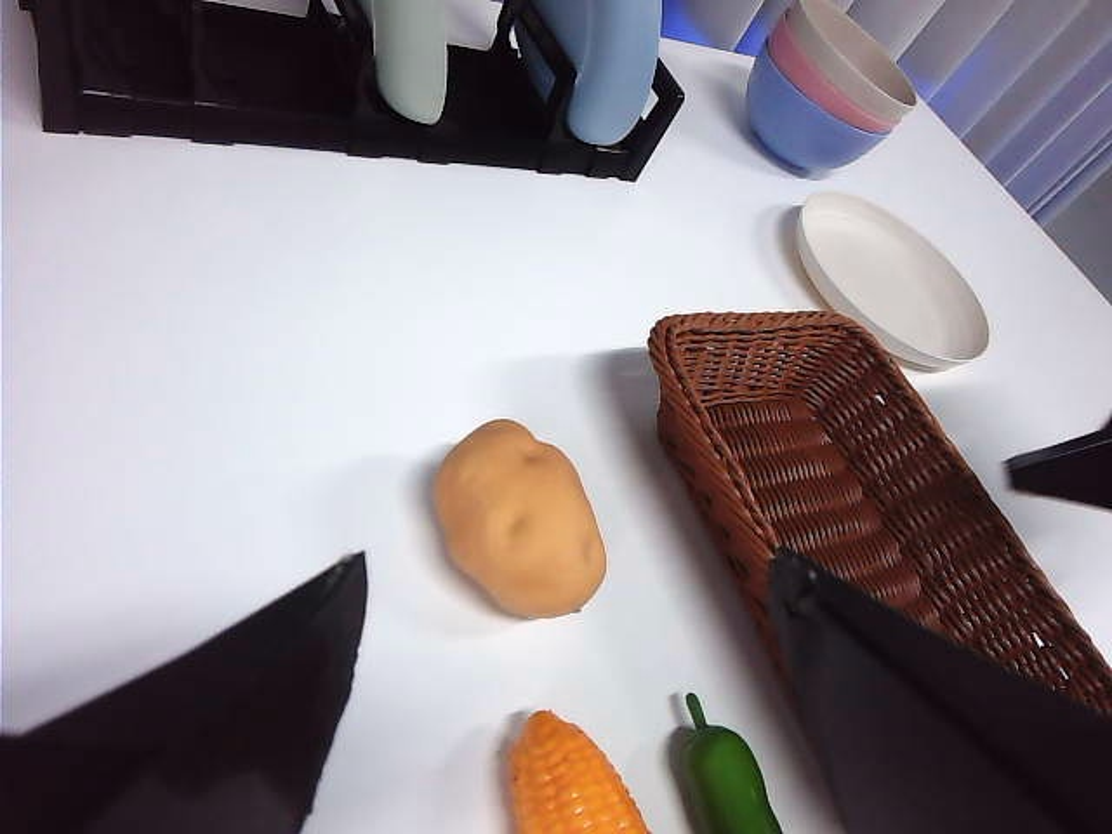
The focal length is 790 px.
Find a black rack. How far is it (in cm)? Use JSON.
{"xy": [263, 105], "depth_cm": 47.4}
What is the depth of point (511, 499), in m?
0.332
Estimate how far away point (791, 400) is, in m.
0.525
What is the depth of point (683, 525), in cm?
44.7
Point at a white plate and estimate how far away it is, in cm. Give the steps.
Position in the image: (890, 280)
Endpoints: (797, 212), (981, 353)
Apparent span = √((981 − 797)² + (353 − 212)²) = 232 px
Actual span ≈ 19.6 cm
Distance = focal length × actual span ÷ apparent span = 790 × 19.6 ÷ 232 = 66.7 cm
